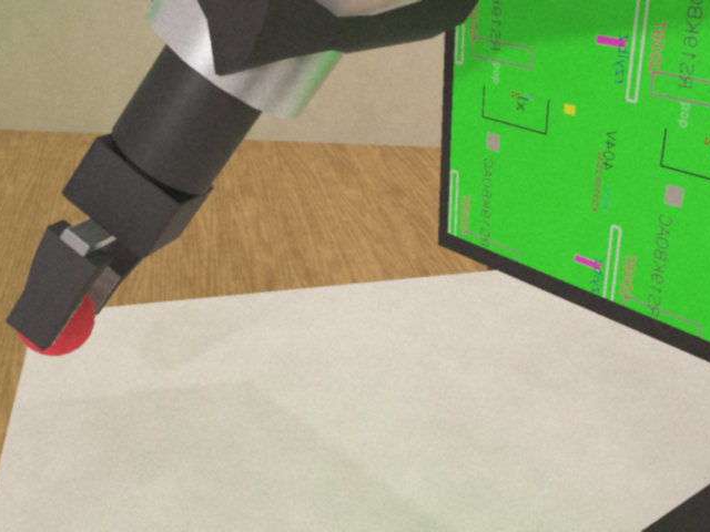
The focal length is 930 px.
What's the z-distance of the spot at (635,472) from the camera? -> Estimated at 51.8 centimeters.
How far is the spot at (67,408) from where the picture was taken? -> 57.8 centimeters from the camera.
What's the range from the camera to the spot at (638,278)? -> About 47.3 centimeters.
The spot at (503,195) to the spot at (598,215), how far? -> 6.6 centimeters
From the camera's point of view, how much farther is the spot at (317,264) than the spot at (567,246)? -> Around 198.2 centimeters deeper.
the camera and the spot at (598,215) less than 100 centimeters apart? Return a boolean. -> true
If I drew a straight line from the spot at (567,246) to the spot at (638,278), how long would it be? -> Estimated: 4.5 centimeters.
